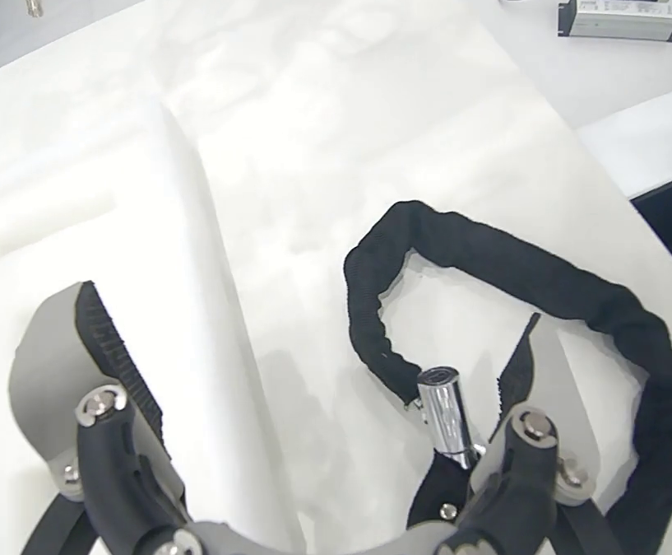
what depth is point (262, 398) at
222 mm
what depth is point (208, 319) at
214 mm
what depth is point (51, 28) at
1586 mm
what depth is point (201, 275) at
227 mm
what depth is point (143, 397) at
94 mm
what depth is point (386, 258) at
225 mm
